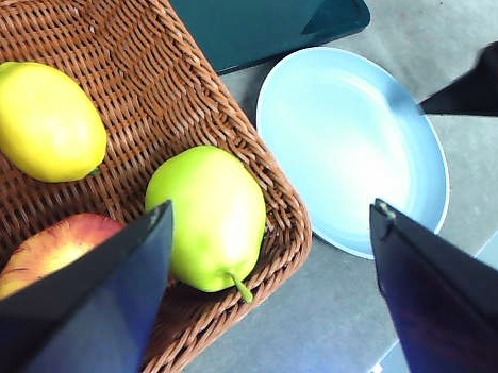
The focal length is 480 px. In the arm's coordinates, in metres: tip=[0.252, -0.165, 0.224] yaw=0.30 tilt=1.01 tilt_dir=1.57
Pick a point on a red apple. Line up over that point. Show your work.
Red apple: at (52, 254)
Going straight down, the gripper lands at: (122, 351)
Error right in the image ≈ -0.050 m
Error up in the image ≈ 0.029 m
Image right, in the arm's axes = (cos(yaw), sin(yaw)) = (cos(0.30), sin(0.30)) = (0.955, 0.296)
Image up, in the arm's axes = (-sin(yaw), cos(yaw)) = (-0.296, 0.955)
Move = error right × image right + error up × image up = -0.050 × (0.955, 0.296) + 0.029 × (-0.296, 0.955) = (-0.056, 0.013) m
Goal = tip + move = (0.252, -0.165) + (-0.056, 0.013) = (0.196, -0.152) m
Length of the move = √((-0.056)² + 0.013²) = 0.057 m
Lined up already (within 0.02 m)? 0.057 ≥ 0.02, so no
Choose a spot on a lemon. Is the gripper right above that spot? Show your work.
Lemon: at (43, 121)
Going straight down, the gripper lands at: (122, 351)
Error right in the image ≈ -0.070 m
Error up in the image ≈ 0.101 m
Image right, in the arm's axes = (cos(yaw), sin(yaw)) = (cos(0.30), sin(0.30)) = (0.955, 0.296)
Image up, in the arm's axes = (-sin(yaw), cos(yaw)) = (-0.296, 0.955)
Move = error right × image right + error up × image up = -0.070 × (0.955, 0.296) + 0.101 × (-0.296, 0.955) = (-0.097, 0.076) m
Goal = tip + move = (0.252, -0.165) + (-0.097, 0.076) = (0.155, -0.089) m
Length of the move = √((-0.097)² + 0.076²) = 0.123 m
Lined up (within 0.02 m)? 0.123 ≥ 0.02, so no
